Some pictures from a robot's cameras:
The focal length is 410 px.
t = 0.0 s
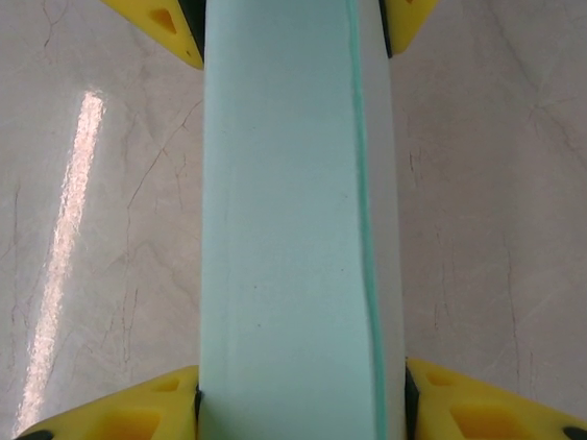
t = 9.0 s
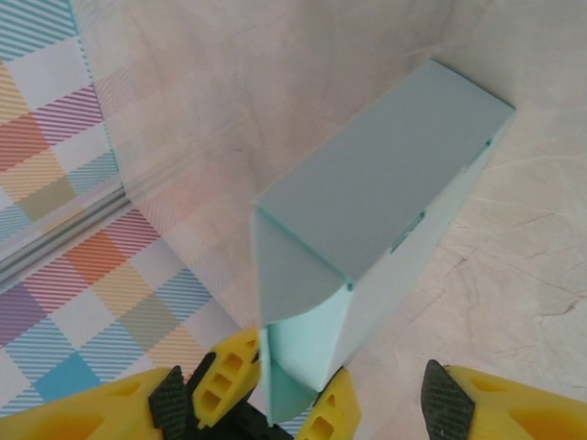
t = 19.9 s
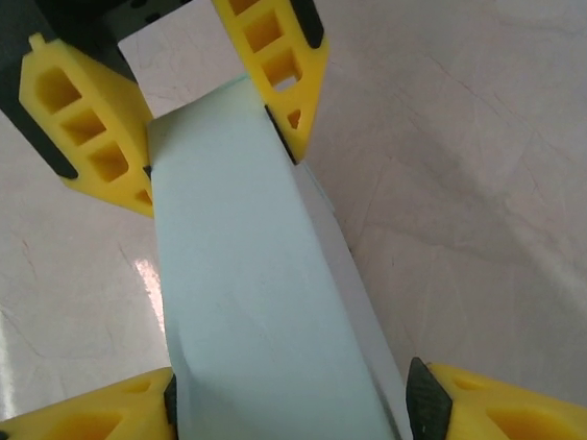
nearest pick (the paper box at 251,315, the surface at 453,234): The paper box at 251,315.
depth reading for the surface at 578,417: 0.063 metres.
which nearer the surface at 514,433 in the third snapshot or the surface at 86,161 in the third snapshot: The surface at 514,433 in the third snapshot.
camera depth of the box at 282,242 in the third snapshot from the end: 0.077 metres.
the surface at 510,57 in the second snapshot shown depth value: 0.146 metres.
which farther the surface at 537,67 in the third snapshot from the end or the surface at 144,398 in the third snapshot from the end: The surface at 537,67 in the third snapshot from the end.
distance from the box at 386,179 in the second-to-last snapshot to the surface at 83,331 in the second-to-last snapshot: 0.808 metres.
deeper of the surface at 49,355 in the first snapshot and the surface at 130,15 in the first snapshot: The surface at 49,355 in the first snapshot.
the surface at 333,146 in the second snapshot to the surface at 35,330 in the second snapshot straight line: 0.825 metres.
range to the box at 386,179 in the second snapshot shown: 0.133 metres.
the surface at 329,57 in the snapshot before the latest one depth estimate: 0.210 metres.
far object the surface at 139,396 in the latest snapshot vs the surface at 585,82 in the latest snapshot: The surface at 585,82 in the latest snapshot.
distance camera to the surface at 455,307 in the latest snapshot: 0.199 metres.
